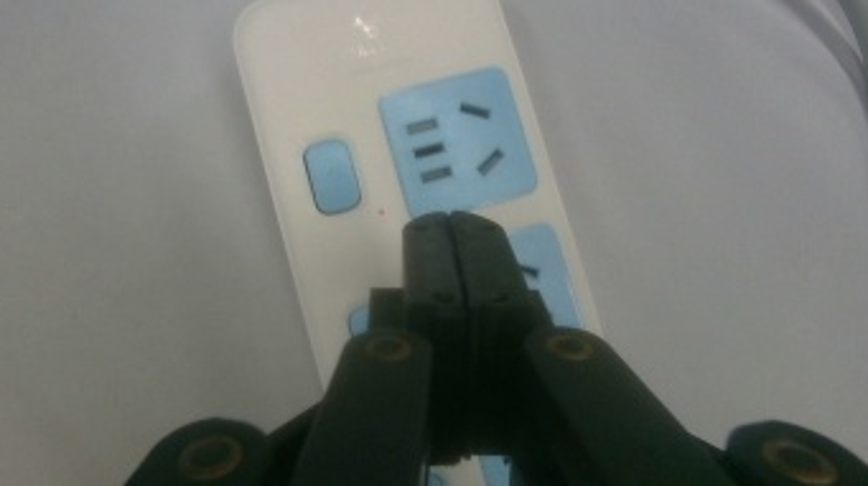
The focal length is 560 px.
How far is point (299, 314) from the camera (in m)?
0.16
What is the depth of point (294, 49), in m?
0.14
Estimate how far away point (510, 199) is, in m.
0.14
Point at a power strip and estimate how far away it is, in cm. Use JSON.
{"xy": [390, 100], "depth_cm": 14.0}
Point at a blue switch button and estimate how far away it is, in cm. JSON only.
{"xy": [329, 164], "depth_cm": 13.7}
